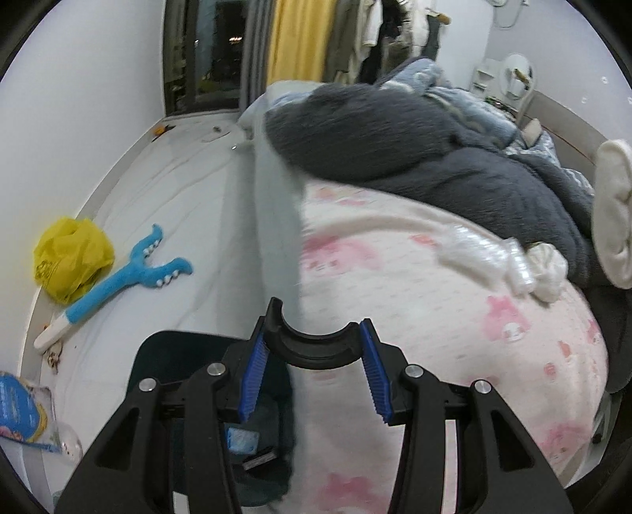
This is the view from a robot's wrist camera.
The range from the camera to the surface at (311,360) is 10.8 cm.
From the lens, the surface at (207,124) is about 156.5 cm away.
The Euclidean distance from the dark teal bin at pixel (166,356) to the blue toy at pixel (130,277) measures 46.7 cm.
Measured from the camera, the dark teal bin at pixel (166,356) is 29.2 cm away.
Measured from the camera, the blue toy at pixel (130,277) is 59.2 cm away.
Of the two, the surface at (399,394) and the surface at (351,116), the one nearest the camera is the surface at (399,394).
